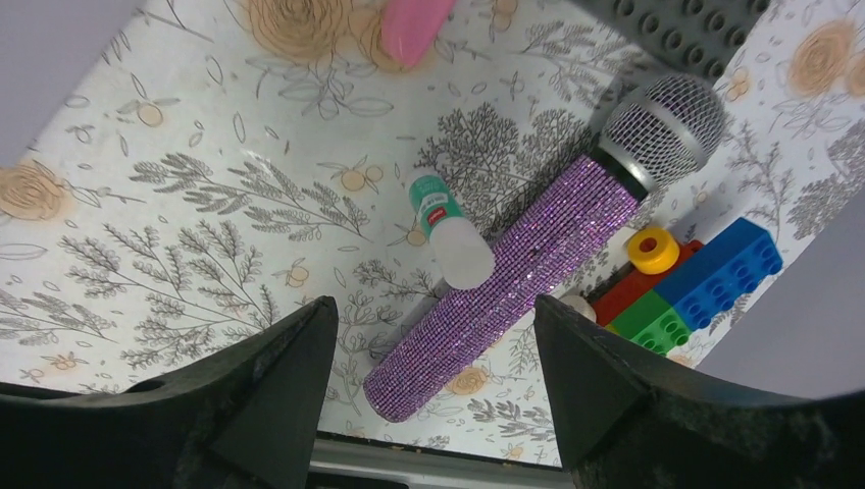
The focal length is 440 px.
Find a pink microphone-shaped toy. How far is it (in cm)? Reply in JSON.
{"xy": [665, 124], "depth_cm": 19.3}
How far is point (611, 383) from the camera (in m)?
0.083
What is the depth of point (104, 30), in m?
0.166
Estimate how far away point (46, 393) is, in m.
0.238
